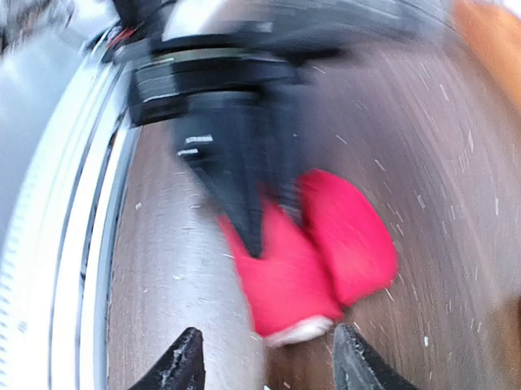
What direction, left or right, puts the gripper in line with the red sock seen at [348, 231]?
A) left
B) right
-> B
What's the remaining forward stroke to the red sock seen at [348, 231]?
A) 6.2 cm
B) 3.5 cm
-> A
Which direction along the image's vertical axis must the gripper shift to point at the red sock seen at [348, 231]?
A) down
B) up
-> B
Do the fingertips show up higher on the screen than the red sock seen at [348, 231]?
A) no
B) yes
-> A
